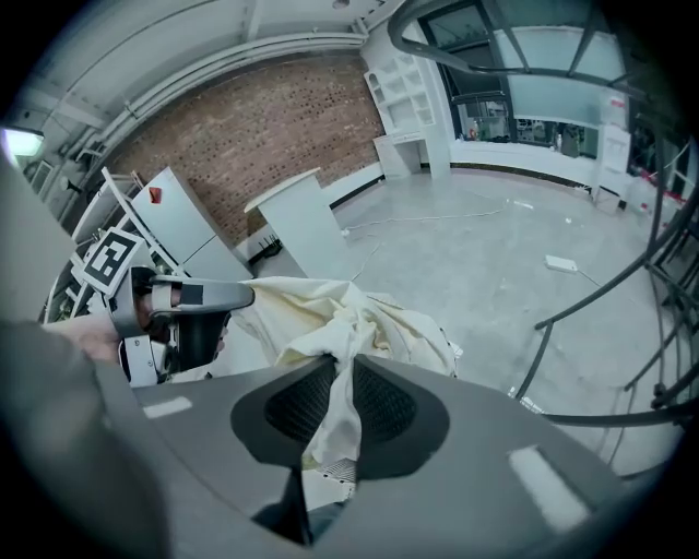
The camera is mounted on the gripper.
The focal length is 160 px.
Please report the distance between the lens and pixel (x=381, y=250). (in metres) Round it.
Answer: 1.3
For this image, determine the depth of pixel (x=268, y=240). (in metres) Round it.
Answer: 2.2
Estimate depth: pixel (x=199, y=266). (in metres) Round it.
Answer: 1.4
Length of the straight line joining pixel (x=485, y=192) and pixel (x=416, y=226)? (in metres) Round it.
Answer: 1.0
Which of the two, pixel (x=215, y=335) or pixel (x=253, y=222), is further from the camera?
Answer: pixel (x=253, y=222)
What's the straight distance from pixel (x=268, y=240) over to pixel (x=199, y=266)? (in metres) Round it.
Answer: 1.0
